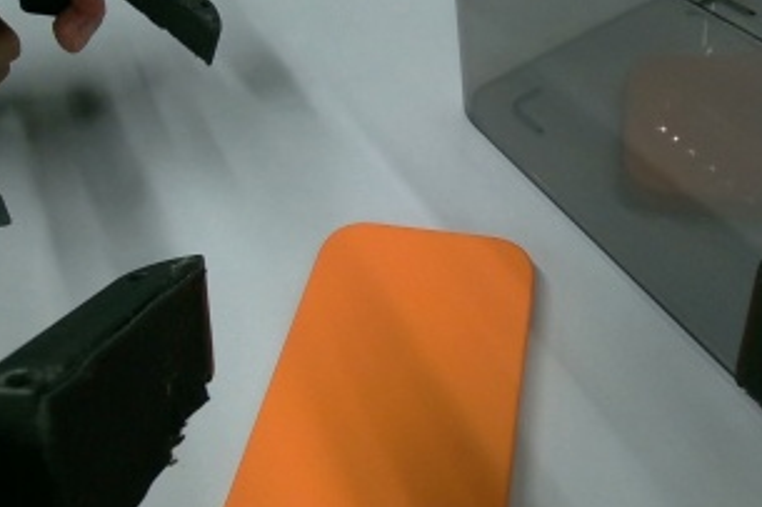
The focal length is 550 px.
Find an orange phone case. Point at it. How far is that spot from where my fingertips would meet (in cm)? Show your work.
Where the fingertips would meet: pixel (461, 263), depth ≈ 11.2 cm
Orange phone case: pixel (381, 448), depth ≈ 15.0 cm
Forward = object depth - fingertip depth = 15.0 - 11.2 = 3.8 cm
Right of the fingertips ≈ -1.9 cm
Down from the fingertips ≈ 5.3 cm
Straight-line distance = √(forward² + right² + down²) = √(3.8² + (-1.9)² + 5.3²) = 6.8 cm
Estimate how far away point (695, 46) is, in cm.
11.5
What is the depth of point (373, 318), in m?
0.174
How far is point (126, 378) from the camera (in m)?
0.063
